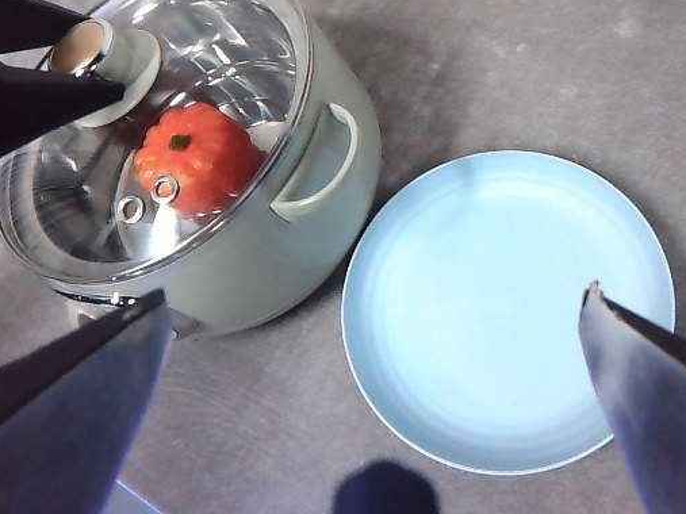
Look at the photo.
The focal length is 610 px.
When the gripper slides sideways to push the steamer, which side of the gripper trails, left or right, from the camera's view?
right
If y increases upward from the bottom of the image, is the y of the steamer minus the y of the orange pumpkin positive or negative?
negative
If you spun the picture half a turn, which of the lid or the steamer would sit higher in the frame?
the steamer
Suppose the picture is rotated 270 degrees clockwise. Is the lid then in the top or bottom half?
bottom
